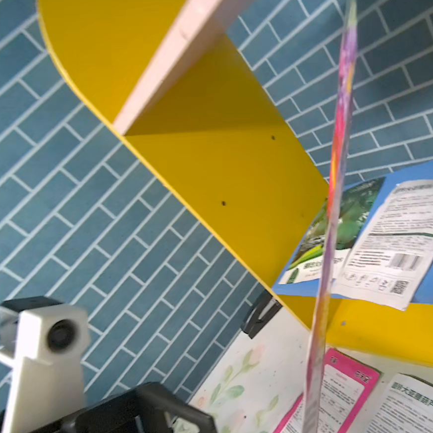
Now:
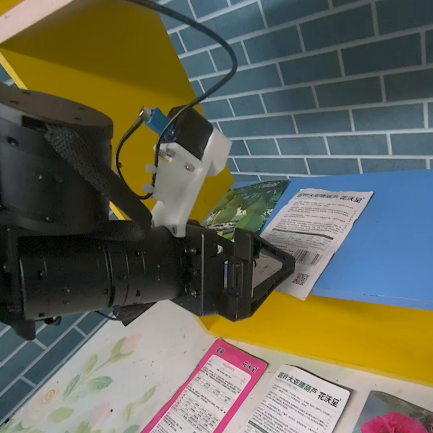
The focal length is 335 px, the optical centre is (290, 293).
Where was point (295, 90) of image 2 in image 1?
[385, 76]
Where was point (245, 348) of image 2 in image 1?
[357, 356]
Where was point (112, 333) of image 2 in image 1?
[242, 346]
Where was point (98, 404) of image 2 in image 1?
[235, 411]
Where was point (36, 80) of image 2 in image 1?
[151, 154]
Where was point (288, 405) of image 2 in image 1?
[404, 418]
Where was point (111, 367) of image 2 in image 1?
[243, 377]
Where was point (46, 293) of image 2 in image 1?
moved
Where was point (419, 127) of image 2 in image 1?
out of view
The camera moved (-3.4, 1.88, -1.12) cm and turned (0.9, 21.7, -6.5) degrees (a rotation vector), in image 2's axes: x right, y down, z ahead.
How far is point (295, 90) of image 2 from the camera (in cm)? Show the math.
Match in image 1: (385, 76)
Lens distortion: small, but non-square pixels can throw off triangulation
Estimated depth: about 58.8 cm
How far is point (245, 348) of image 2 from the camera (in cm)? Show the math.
Match in image 1: (357, 356)
Lens distortion: small, but non-square pixels can throw off triangulation
Estimated depth: about 52.2 cm
